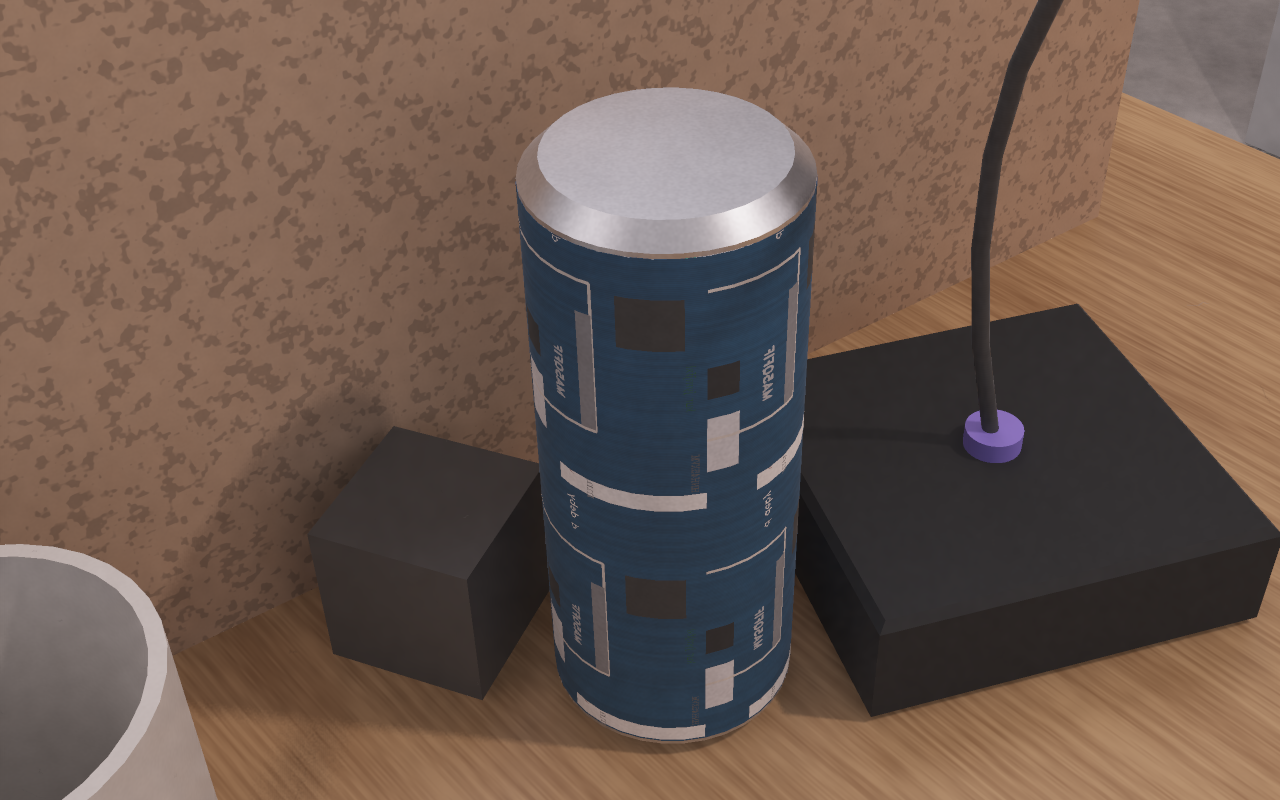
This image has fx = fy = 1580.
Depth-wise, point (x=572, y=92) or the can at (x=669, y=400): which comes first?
The can at (x=669, y=400)
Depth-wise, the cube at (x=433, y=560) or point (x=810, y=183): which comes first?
Point (x=810, y=183)
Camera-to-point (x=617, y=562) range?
12.0 in
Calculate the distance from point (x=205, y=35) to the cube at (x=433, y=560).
4.5 in
